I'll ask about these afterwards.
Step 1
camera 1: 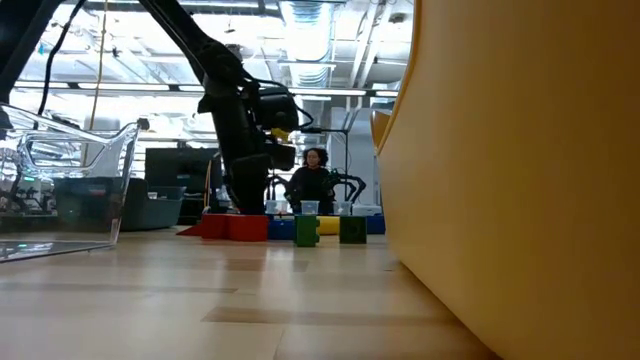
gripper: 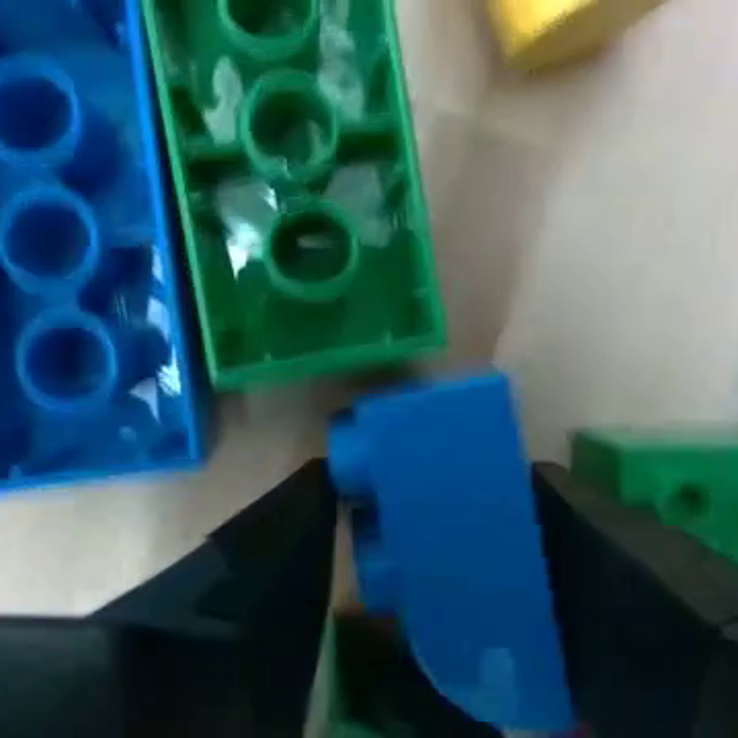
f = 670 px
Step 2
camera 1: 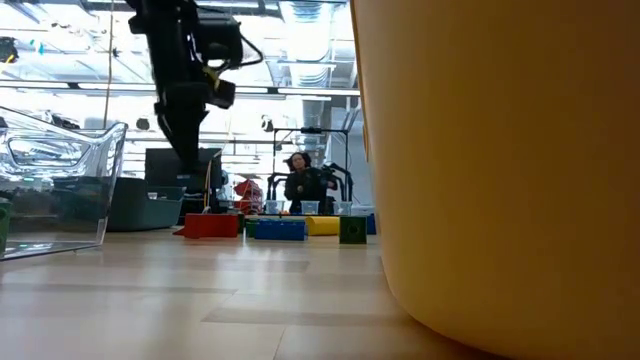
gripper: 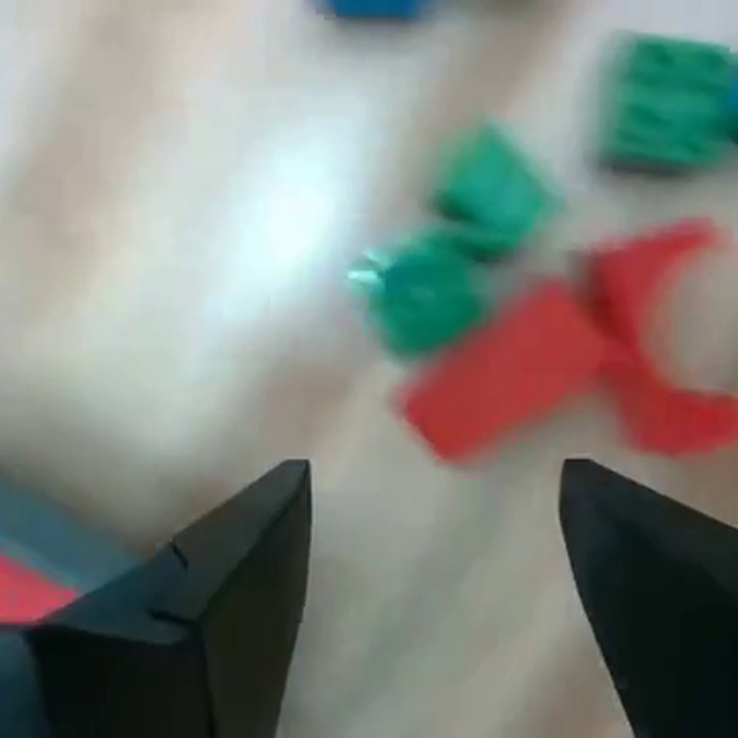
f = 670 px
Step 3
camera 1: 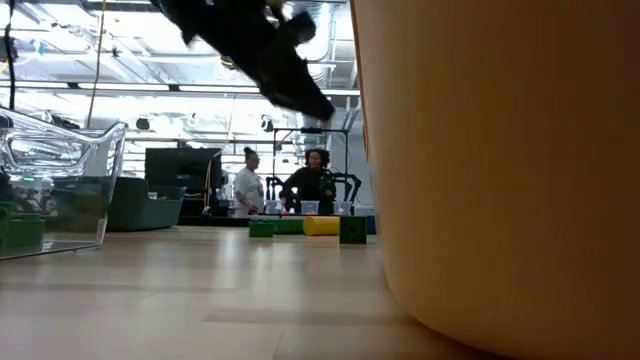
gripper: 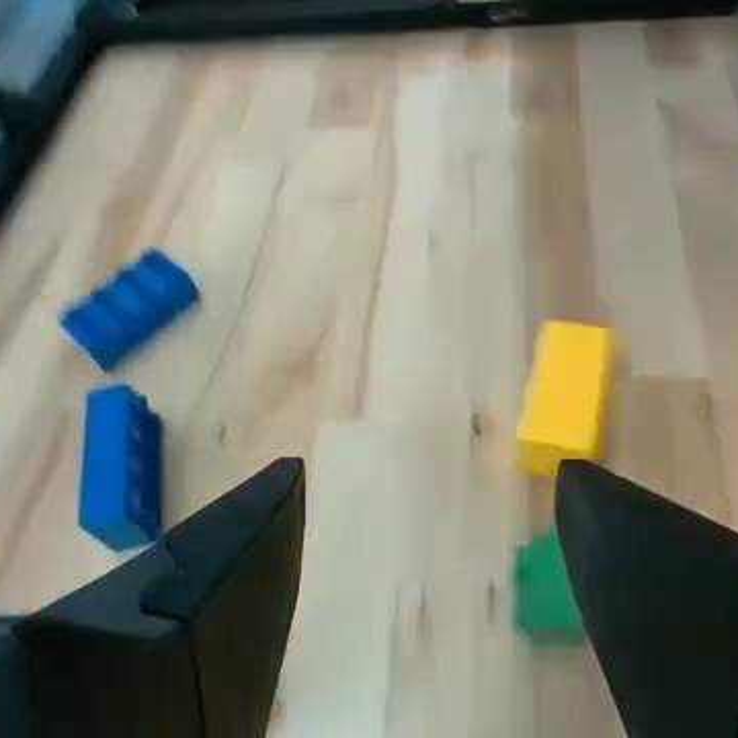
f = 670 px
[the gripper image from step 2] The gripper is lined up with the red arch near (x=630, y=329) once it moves six centimetres to the right and zero centimetres up.
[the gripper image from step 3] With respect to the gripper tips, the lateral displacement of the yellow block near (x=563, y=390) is six centimetres to the right.
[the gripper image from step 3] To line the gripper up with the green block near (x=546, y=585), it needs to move five centimetres to the right.
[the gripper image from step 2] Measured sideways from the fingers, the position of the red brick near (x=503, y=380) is three centimetres to the right.
